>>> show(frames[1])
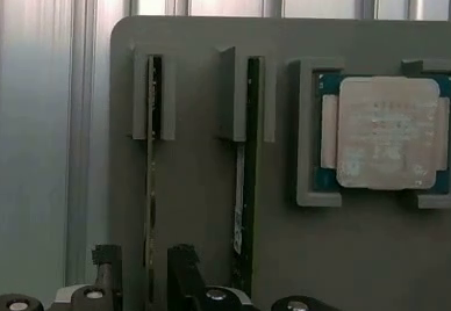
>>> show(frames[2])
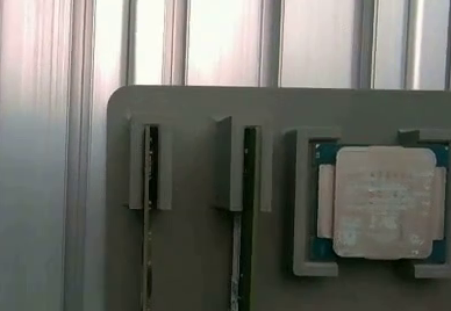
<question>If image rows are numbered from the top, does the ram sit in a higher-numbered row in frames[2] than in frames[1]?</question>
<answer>yes</answer>
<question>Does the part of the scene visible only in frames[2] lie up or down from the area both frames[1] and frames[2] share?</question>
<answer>up</answer>
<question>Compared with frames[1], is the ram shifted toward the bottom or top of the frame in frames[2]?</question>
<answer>bottom</answer>
